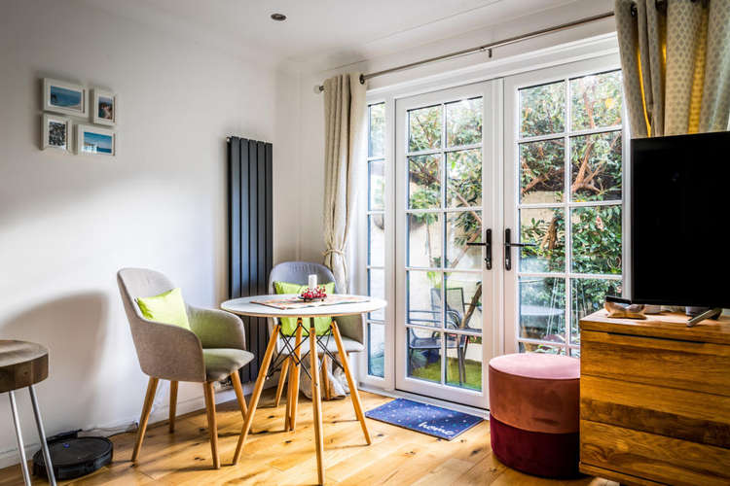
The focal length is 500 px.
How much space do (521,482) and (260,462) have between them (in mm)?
1211

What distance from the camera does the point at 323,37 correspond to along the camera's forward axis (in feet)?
11.0

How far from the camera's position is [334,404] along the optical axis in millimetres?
3262

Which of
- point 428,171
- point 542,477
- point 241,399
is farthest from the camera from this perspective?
point 428,171

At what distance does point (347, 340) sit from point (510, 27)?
2.07 meters

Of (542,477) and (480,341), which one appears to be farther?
(480,341)

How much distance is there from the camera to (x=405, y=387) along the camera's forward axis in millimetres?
3438

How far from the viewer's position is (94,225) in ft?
8.93

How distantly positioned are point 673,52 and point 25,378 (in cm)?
289

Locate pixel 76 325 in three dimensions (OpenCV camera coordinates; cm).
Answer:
(-152, 43, 265)

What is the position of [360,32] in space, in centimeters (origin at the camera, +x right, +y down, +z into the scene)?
(-3, -136, 326)

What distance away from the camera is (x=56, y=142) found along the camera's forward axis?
8.42 feet

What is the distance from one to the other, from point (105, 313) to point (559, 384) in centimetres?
237

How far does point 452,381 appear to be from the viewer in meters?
3.25

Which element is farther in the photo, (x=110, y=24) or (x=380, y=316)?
(x=380, y=316)

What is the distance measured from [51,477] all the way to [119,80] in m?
2.05

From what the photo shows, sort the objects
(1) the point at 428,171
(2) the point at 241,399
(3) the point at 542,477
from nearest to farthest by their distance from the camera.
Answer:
(3) the point at 542,477 < (2) the point at 241,399 < (1) the point at 428,171

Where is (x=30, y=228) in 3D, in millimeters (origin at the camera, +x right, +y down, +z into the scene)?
(-1655, -70, 2492)

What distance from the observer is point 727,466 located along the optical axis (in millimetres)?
1819

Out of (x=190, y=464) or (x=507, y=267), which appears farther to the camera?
(x=507, y=267)

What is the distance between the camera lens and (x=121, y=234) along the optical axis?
2.83m

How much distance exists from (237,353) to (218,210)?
42.0 inches

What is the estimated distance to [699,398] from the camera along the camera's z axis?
1.87m
